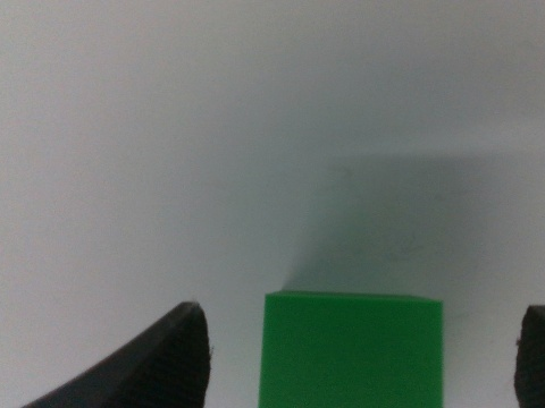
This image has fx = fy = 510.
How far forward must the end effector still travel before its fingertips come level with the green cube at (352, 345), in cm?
The green cube at (352, 345): 1.9 cm.
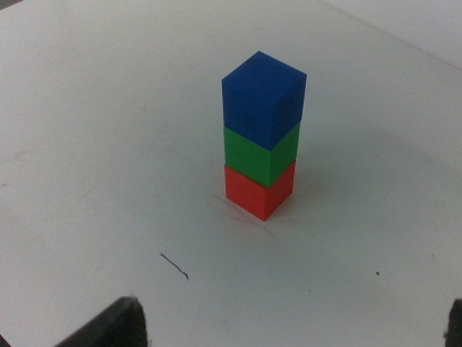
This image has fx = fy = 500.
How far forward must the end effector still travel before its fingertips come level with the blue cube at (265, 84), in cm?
The blue cube at (265, 84): 28.9 cm.
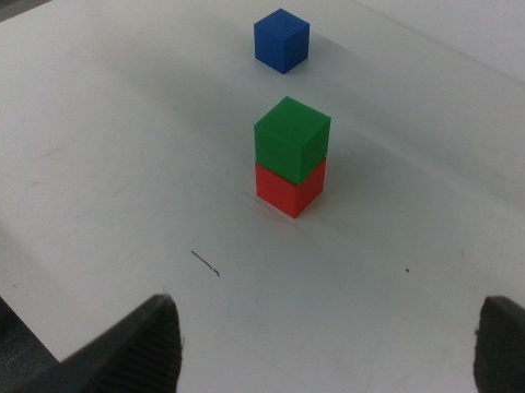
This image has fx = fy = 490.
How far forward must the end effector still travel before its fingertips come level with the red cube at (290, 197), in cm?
The red cube at (290, 197): 34.8 cm.
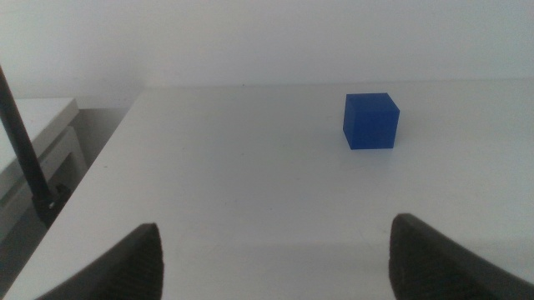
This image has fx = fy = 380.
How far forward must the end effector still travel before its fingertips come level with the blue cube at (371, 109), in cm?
The blue cube at (371, 109): 32.2 cm.
